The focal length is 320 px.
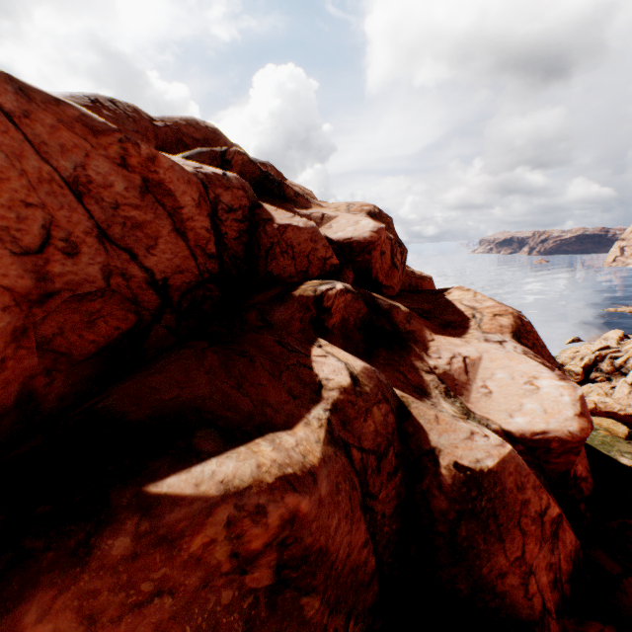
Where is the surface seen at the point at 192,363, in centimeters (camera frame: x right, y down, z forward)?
(-429, 166, 1094)

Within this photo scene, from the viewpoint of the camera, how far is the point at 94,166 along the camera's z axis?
1310 centimetres

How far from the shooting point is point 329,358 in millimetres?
12750

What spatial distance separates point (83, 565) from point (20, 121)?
1383 cm

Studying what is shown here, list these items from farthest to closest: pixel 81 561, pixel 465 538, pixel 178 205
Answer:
1. pixel 178 205
2. pixel 465 538
3. pixel 81 561

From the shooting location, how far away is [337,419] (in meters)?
10.3

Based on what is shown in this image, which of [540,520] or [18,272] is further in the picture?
[540,520]

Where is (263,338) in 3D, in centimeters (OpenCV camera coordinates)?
(-230, 97, 1377)

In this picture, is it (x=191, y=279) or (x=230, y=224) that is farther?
(x=230, y=224)

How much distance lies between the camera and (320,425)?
9523mm

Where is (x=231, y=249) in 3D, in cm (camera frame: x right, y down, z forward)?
(-503, -397, 1884)

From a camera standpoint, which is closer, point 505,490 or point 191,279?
point 505,490

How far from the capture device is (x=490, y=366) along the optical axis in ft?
56.7

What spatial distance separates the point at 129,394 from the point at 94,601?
5316mm

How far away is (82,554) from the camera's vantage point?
4547 millimetres

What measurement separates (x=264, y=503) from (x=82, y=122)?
1615 cm

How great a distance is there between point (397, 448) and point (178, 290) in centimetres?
1255

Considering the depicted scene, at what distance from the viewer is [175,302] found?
52.1 ft

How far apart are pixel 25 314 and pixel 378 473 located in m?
12.1

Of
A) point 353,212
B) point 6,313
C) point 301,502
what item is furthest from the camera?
point 353,212

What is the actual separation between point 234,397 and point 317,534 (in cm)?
450

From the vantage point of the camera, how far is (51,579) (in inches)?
166

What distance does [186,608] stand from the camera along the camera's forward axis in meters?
5.38
